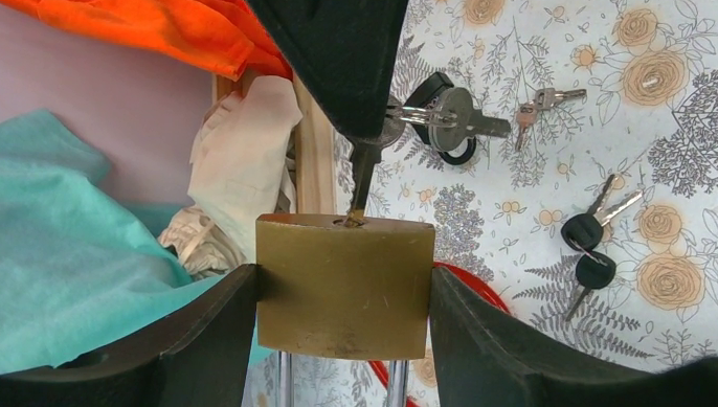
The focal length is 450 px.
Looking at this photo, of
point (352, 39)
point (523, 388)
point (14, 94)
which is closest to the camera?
point (523, 388)

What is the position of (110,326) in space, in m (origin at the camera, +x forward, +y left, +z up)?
(0.433, 0.245, -0.122)

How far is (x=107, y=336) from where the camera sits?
1.407ft

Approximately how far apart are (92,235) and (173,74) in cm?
30.0

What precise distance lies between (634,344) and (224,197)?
44.1 cm

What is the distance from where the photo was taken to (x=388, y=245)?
0.444ft

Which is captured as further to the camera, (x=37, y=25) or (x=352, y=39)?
(x=37, y=25)

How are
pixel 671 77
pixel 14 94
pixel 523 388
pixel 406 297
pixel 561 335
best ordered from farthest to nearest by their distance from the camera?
pixel 14 94
pixel 561 335
pixel 671 77
pixel 406 297
pixel 523 388

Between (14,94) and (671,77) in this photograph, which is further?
(14,94)

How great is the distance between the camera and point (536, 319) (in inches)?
15.15

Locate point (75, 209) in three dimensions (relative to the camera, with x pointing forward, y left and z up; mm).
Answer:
(550, 353, -8)

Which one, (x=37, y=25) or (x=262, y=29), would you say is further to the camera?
(x=37, y=25)

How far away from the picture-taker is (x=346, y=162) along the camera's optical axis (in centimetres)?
56.8

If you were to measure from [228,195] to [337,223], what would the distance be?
43.0cm

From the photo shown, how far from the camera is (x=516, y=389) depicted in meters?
0.069

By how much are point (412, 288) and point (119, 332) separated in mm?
406

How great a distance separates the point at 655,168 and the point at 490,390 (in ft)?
1.040

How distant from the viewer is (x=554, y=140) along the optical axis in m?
0.380

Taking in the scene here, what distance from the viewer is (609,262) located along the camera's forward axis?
341mm

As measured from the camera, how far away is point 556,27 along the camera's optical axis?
0.383 m

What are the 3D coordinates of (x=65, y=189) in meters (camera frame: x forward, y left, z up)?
(0.545, 0.362, 0.017)

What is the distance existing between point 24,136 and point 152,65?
0.710 feet

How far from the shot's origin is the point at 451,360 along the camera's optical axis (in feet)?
0.361
